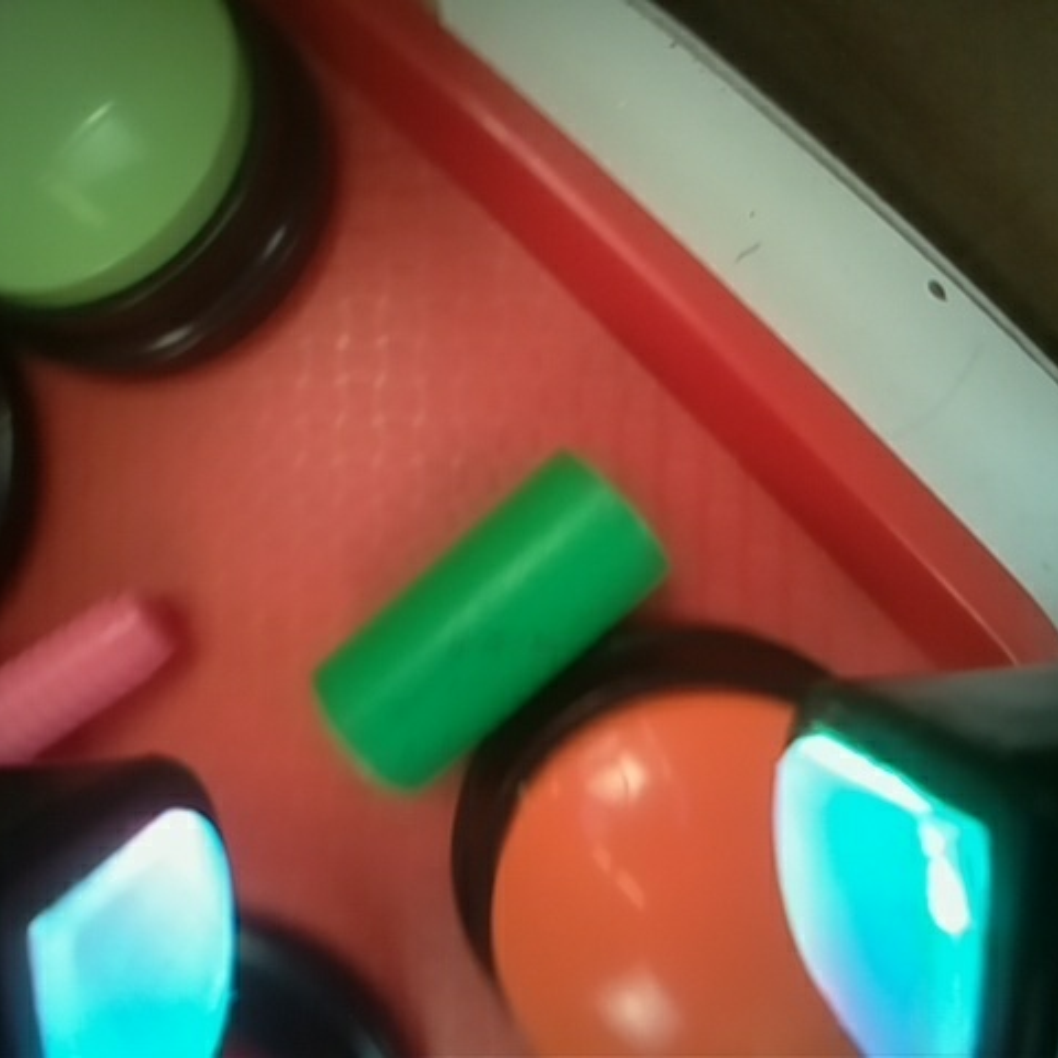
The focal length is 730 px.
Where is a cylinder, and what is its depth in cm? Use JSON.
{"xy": [488, 616], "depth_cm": 11.8}
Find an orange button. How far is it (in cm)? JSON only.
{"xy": [651, 880], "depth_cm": 11.0}
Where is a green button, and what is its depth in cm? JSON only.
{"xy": [76, 148], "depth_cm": 12.2}
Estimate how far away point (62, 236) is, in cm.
12.2
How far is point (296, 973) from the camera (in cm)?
13.9
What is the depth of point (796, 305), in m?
0.149
